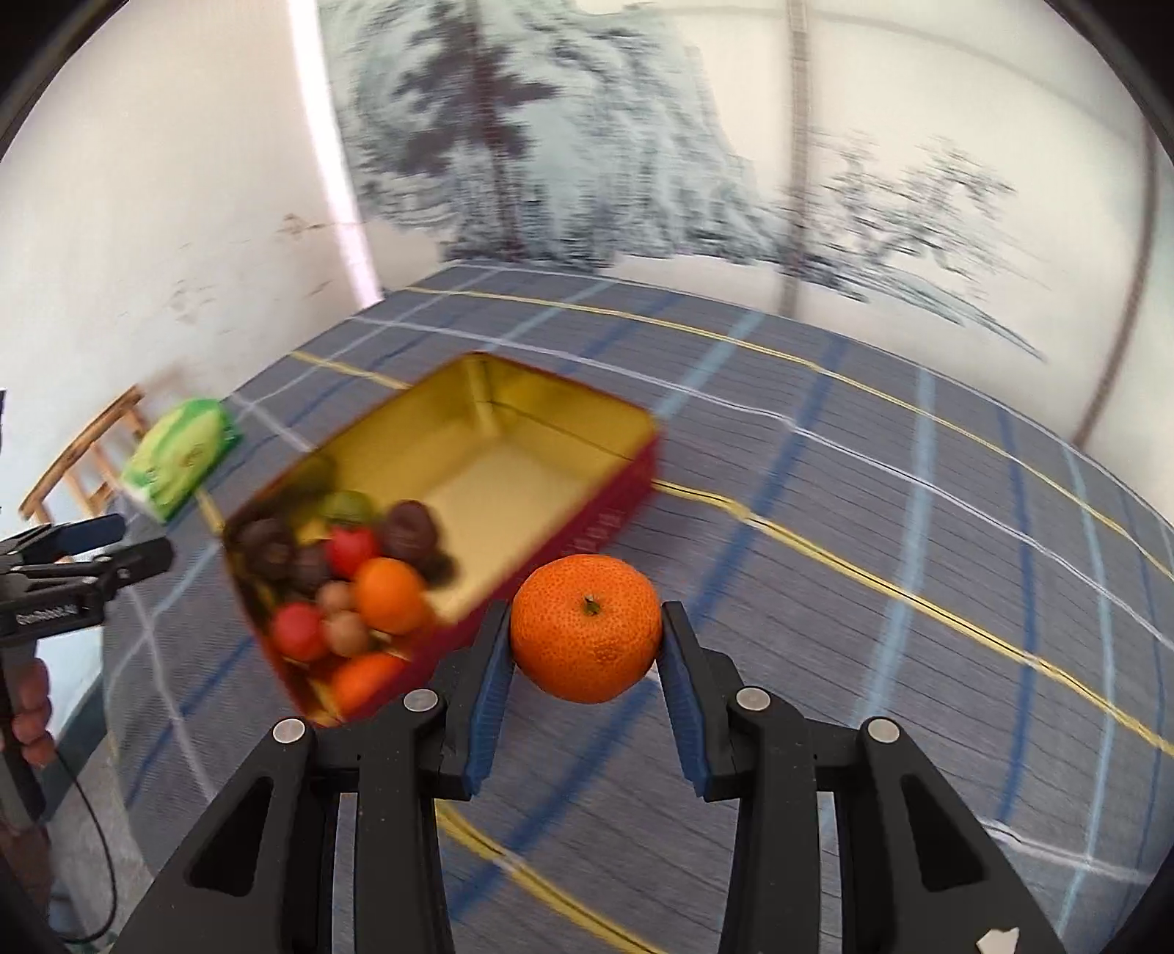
The width across the dimpled round orange works out to 4 cm.
